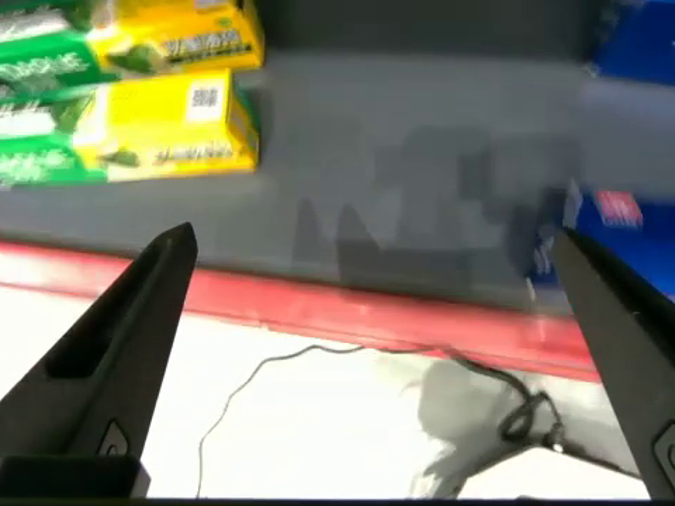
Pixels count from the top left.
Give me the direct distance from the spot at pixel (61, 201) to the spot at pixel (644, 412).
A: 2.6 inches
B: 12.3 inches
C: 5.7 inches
B
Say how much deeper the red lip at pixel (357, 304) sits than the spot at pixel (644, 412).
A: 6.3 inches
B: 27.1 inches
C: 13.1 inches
A
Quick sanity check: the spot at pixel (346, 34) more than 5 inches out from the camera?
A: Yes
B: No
A
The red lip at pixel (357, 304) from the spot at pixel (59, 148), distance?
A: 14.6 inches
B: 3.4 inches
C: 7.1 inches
C
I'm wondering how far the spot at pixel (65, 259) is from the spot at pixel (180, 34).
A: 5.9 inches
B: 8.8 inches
A
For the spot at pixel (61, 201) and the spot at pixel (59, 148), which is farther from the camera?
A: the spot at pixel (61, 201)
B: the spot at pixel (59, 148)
A
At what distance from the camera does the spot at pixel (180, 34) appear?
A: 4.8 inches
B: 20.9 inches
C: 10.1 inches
C
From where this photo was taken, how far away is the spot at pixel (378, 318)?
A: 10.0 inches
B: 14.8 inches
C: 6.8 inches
A
